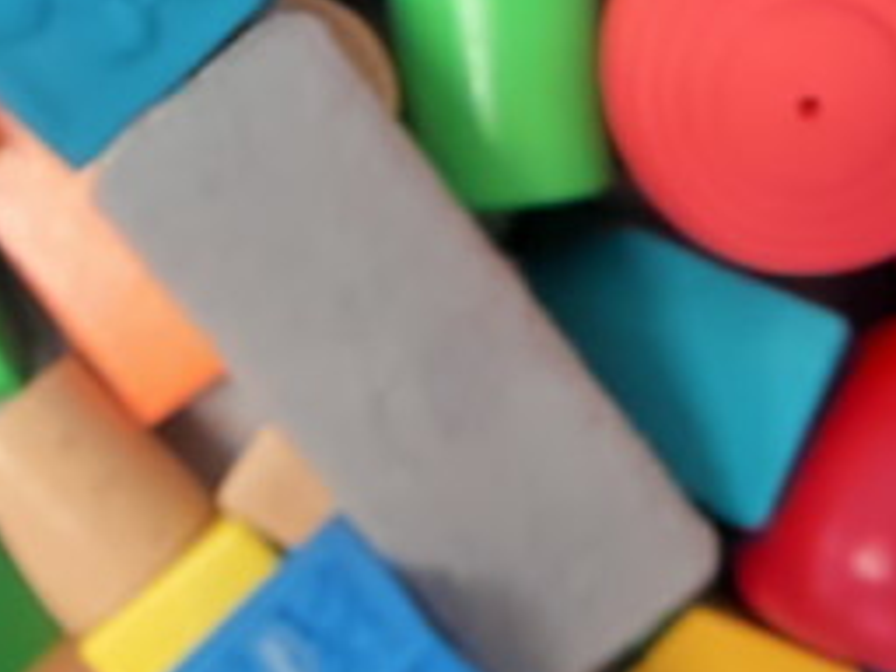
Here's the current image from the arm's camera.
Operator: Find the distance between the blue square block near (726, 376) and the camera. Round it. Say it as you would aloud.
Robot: thirty-five centimetres
